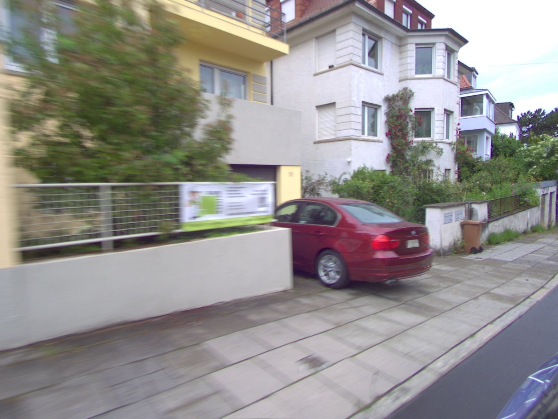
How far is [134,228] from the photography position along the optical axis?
13.3 feet

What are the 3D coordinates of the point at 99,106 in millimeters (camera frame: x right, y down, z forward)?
(-2256, -1244, 4223)

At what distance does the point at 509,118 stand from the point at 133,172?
49603 millimetres

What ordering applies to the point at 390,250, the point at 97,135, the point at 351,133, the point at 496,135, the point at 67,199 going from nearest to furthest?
the point at 67,199 → the point at 97,135 → the point at 390,250 → the point at 351,133 → the point at 496,135

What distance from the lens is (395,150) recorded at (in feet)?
56.5

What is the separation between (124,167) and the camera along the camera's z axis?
383cm

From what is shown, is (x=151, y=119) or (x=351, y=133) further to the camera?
(x=351, y=133)

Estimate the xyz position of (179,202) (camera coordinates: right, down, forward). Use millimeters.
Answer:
(-1308, -84, 4451)

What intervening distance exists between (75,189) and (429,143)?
16648mm

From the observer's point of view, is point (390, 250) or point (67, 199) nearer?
point (67, 199)

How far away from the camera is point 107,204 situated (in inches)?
144

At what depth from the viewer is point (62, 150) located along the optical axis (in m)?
4.20

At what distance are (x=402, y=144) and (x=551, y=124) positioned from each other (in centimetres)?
4621

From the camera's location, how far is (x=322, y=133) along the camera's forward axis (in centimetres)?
1625

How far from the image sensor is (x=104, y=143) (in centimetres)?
402

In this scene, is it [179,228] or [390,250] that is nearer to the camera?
[179,228]

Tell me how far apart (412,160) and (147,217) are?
1546 cm

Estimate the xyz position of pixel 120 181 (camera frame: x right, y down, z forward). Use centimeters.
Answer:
(-208, -35, 441)

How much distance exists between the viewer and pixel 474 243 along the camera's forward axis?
10.3 meters

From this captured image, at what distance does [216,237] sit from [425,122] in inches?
633

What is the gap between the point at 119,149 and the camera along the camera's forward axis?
3.83 metres

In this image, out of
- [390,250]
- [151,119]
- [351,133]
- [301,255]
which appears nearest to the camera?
[151,119]

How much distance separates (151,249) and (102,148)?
121cm
